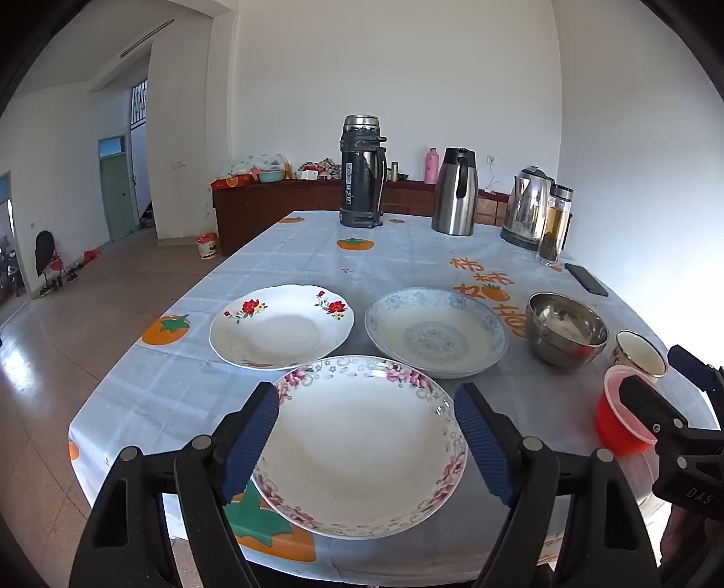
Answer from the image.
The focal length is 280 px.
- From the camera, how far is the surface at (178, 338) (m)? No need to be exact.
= 0.32
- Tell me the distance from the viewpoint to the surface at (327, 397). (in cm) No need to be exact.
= 25
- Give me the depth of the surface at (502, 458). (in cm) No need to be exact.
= 7
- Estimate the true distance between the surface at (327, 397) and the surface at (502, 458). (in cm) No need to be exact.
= 20
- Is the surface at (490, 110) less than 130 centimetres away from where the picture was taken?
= No.
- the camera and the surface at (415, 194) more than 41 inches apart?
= Yes.
